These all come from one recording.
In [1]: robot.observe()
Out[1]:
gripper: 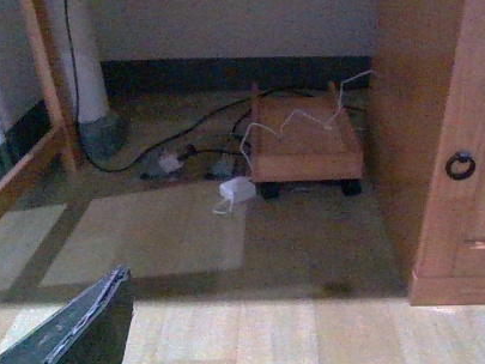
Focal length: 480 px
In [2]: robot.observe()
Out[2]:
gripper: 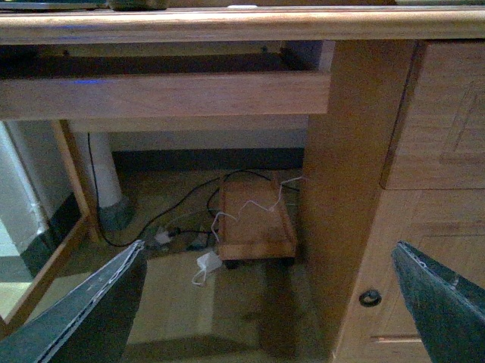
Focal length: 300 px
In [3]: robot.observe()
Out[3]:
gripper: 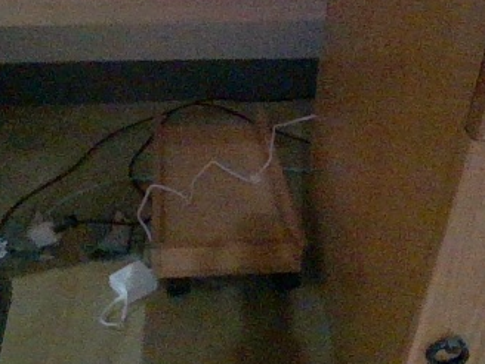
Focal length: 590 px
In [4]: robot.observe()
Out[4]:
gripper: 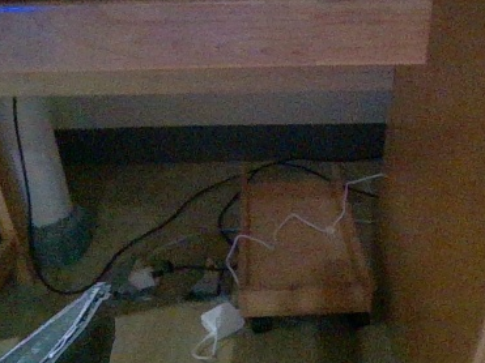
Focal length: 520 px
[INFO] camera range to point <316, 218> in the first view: 107.8 cm.
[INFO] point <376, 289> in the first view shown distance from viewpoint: 86.4 cm.
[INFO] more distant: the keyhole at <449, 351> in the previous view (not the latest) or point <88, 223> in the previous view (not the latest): Point <88, 223> in the previous view (not the latest).
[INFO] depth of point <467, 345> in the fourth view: 54.6 cm.
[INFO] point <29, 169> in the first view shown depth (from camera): 112.8 cm.
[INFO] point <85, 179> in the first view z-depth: 127.3 cm.
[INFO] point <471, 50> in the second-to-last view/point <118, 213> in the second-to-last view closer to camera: Point <471, 50> in the second-to-last view.
